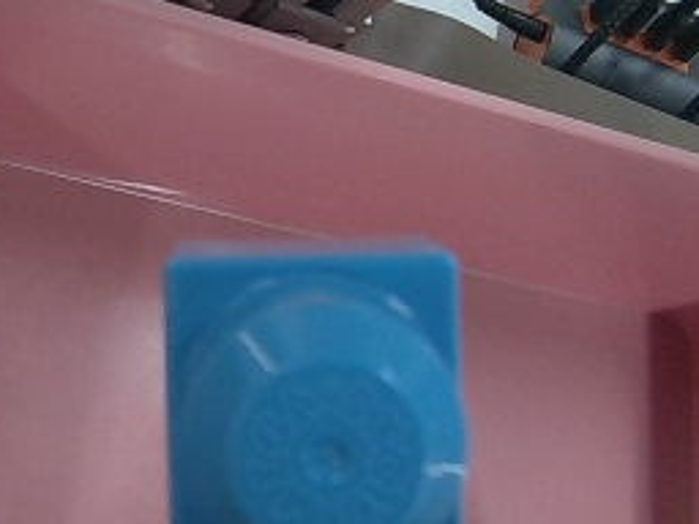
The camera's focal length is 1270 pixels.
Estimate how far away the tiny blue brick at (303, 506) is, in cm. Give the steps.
Actual span ≈ 3.2 cm
Opposite edges: (171, 507), (461, 505)
Span in the image = √((461 − 171)² + (507 − 505)²) = 290 px
Depth = focal length × actual span / span in the image = 1270 × 3.2 / 290 = 14.0 cm
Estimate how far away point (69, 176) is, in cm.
36.2
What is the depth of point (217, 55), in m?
0.288
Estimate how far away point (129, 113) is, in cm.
32.1
